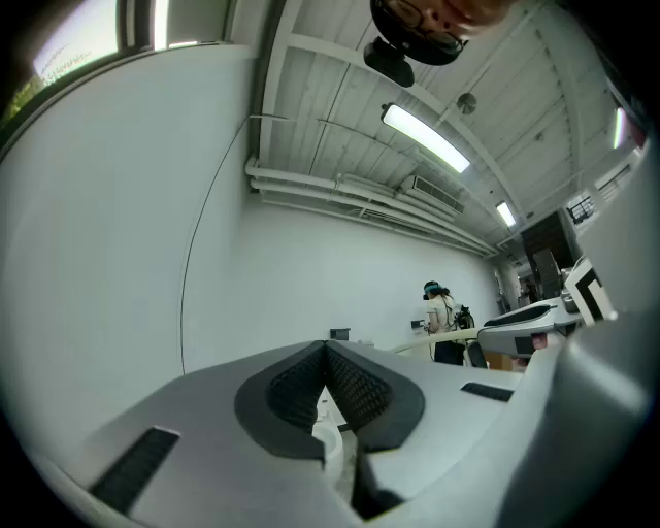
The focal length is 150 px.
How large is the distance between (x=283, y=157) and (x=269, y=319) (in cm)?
178.0

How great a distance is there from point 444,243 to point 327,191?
8.559 feet

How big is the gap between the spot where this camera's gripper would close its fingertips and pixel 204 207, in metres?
1.039

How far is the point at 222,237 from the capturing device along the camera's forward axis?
3.626ft

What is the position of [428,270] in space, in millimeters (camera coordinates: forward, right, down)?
(2293, 1618, 99)

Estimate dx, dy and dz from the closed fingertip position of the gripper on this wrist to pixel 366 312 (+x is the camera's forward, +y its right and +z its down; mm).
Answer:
(1530, 400, 478)

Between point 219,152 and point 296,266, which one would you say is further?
point 296,266

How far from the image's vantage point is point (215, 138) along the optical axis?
610mm

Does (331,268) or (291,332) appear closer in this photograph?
(291,332)

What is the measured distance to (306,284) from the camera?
1560 mm

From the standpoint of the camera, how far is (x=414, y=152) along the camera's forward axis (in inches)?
58.95

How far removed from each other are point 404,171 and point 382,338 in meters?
2.116

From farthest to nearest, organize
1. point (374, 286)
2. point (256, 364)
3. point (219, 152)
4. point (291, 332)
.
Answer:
point (374, 286)
point (291, 332)
point (219, 152)
point (256, 364)

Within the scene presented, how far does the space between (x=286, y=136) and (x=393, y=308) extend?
7.577 ft

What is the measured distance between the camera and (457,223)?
2.635 meters

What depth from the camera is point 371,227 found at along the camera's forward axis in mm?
2239

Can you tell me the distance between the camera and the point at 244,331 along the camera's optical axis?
119.4cm

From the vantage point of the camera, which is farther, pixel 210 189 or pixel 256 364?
pixel 210 189

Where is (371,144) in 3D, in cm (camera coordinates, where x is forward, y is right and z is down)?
(147.2, 47.8, -135.5)

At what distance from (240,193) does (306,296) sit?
127.6 cm

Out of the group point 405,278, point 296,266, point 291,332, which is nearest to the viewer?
point 291,332

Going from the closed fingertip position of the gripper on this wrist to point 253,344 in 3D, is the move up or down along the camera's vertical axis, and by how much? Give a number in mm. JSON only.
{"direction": "down", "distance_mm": 638}

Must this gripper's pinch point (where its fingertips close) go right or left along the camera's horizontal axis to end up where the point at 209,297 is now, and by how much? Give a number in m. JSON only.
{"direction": "left", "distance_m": 0.844}

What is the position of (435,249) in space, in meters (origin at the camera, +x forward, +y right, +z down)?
(2.635, 2.032, -0.299)

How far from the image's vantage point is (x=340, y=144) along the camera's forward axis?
58.60 inches

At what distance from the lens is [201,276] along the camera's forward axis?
79.6 cm

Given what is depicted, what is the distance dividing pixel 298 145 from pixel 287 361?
1.985 meters
